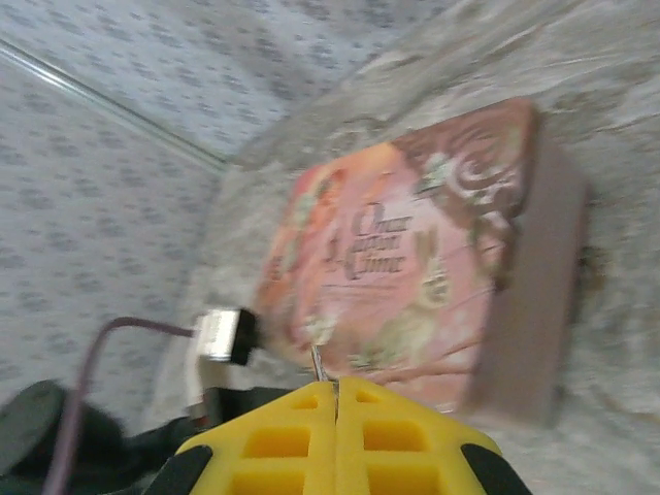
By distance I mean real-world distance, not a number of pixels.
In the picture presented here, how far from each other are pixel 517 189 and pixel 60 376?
0.808 metres

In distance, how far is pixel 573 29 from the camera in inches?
12.85

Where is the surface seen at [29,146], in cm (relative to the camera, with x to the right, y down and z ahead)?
(-55.6, -18.6, 73.4)

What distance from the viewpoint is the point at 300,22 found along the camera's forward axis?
0.572m

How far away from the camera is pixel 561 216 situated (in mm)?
236

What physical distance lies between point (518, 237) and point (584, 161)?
0.122 meters

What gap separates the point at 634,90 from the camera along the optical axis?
0.887 ft

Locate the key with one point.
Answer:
(318, 363)

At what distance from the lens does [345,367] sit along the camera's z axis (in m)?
0.254

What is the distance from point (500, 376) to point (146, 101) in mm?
856

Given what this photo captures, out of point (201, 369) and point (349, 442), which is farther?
point (201, 369)

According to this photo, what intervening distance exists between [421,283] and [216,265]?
1.842 ft

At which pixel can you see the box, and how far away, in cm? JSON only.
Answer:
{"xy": [413, 259], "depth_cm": 24.3}

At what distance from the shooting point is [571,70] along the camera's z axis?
314 millimetres

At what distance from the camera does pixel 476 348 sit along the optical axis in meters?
0.190

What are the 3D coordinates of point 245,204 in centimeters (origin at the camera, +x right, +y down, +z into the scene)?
(-15.5, -7.8, 72.9)

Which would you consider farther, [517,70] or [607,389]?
[517,70]

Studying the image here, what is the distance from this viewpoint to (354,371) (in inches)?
9.72

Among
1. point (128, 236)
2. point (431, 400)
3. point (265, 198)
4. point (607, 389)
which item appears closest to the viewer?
point (431, 400)
